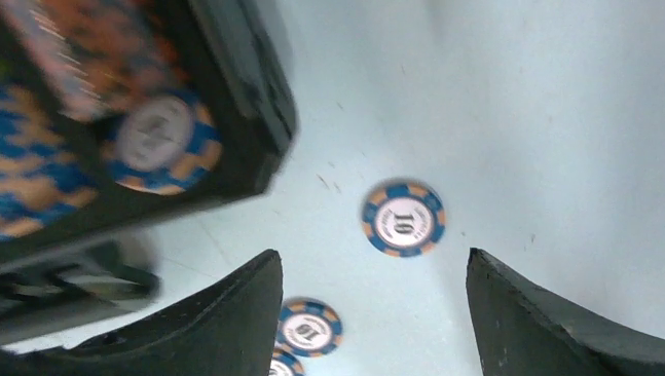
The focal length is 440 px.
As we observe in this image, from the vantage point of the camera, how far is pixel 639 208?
194mm

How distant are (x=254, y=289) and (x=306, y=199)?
4.02 inches

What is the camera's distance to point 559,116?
18.2cm

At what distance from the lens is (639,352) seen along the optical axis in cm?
5.9

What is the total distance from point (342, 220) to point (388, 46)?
8.4 centimetres

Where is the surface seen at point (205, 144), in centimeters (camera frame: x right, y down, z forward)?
(-4.1, -1.4, 14.8)

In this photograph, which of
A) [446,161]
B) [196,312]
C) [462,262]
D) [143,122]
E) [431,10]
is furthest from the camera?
[462,262]

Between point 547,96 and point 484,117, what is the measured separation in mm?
27

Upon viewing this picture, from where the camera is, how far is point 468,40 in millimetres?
175

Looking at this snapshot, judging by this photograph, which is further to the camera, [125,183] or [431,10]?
[431,10]

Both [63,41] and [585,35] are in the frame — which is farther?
[585,35]

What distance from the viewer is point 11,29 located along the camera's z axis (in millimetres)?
141

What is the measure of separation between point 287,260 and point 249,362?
122mm

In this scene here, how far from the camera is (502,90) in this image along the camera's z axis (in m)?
0.18

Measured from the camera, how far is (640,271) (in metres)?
0.21

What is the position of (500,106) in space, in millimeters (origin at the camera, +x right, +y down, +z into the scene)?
(71, -35, 184)

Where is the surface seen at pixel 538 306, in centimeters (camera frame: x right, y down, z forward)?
(4.4, 2.5, 8.9)

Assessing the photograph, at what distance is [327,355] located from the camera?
0.26 m

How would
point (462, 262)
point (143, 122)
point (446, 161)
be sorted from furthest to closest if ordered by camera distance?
point (462, 262), point (446, 161), point (143, 122)

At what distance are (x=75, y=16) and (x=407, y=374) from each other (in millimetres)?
235

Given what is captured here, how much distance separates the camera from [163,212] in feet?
0.53

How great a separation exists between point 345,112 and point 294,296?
0.11 metres

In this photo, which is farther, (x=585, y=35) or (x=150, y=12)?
(x=585, y=35)
